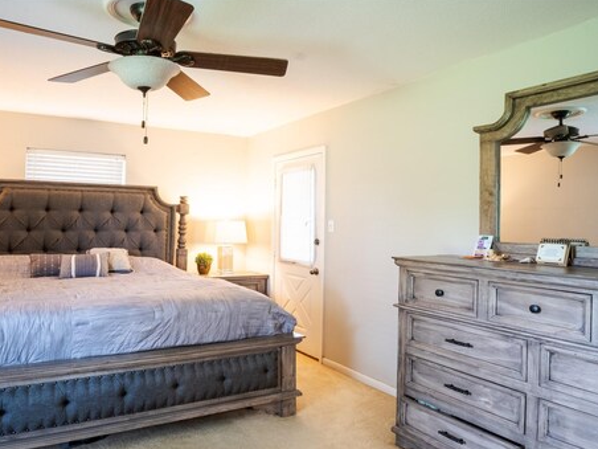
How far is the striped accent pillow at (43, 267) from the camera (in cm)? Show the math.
Endpoints: (29, 265), (60, 265)
Real size ≈ 25.8 cm
Size in pixels = 60 − 29 = 31 px
Focal length ≈ 480 px
Distance = focal length × real size ÷ size in pixels = 480 × 25.8 ÷ 31 = 399.5 cm
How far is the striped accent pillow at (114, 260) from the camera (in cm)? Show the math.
Endpoints: (86, 252), (128, 254)
Real size ≈ 38.4 cm
Size in pixels = √((128 − 86)² + (254 − 252)²) = 42 px
Distance = focal length × real size ÷ size in pixels = 480 × 38.4 ÷ 42 = 438.9 cm
